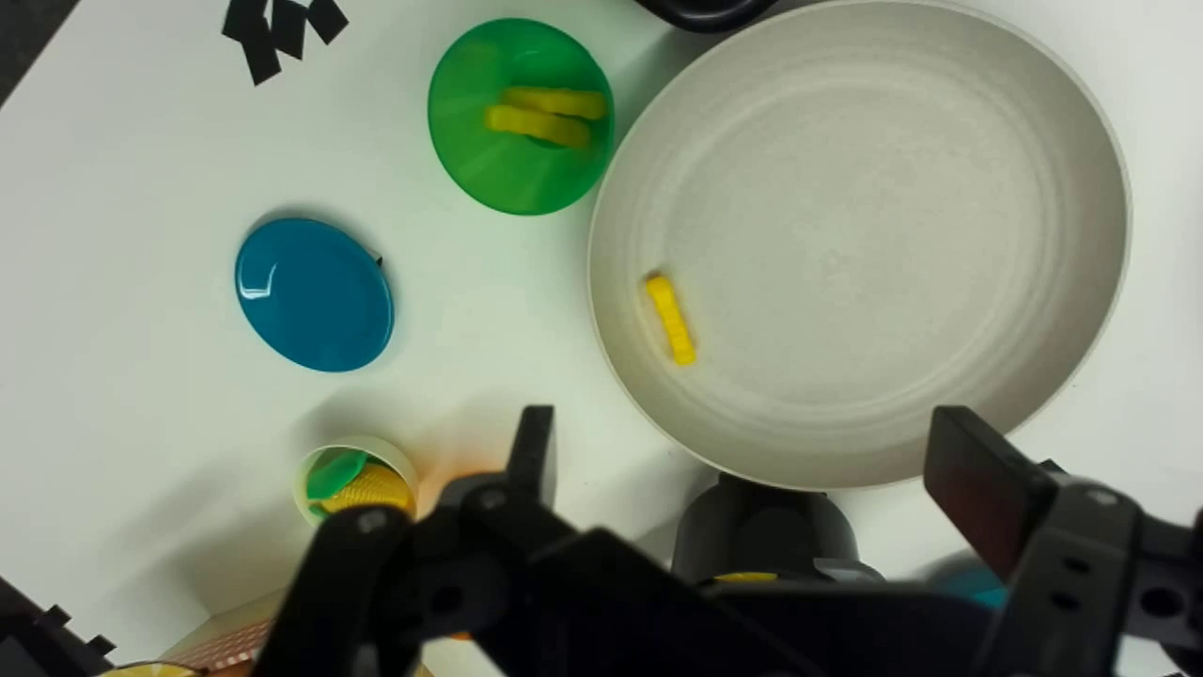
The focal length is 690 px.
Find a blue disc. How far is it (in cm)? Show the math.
Location: (311, 285)
Edge pixels: (252, 232), (376, 356)
Size in the image = sqrt((376 - 252)**2 + (356 - 232)**2) = 175 px
Real size ~ 9.8 cm
Depth = focal length * real size / size in the image = 690 * 9.8 / 175 = 38.6 cm
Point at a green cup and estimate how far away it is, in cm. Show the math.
Location: (523, 175)
Edge pixels: (428, 117), (613, 117)
Size in the image = 613 - 428 = 185 px
Real size ~ 8.1 cm
Depth = focal length * real size / size in the image = 690 * 8.1 / 185 = 30.2 cm
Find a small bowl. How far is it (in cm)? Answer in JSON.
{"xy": [361, 443], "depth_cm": 42.4}
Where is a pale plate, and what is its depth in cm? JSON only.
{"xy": [867, 184], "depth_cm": 34.1}
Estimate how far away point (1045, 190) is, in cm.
33.0
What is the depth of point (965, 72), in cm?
30.5
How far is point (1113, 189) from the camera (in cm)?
31.6
